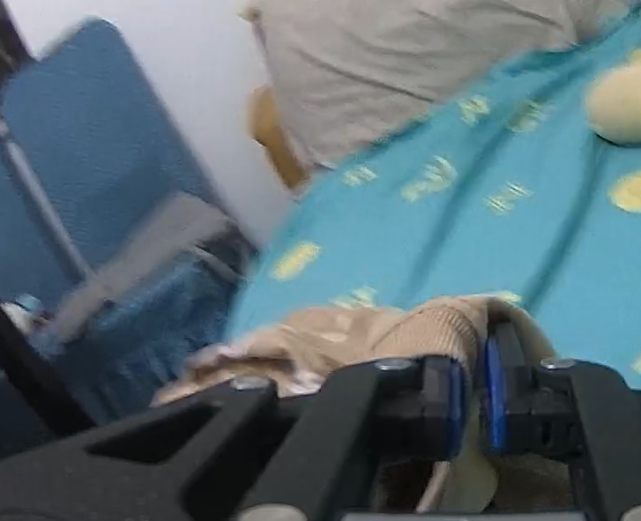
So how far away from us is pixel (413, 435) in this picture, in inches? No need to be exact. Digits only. 4
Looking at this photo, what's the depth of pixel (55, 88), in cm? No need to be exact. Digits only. 141
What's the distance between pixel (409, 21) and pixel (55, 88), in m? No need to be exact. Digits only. 0.85
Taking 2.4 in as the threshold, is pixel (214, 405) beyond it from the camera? Yes
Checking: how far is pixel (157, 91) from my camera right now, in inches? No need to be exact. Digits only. 56
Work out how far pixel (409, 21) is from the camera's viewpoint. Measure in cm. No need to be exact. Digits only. 107
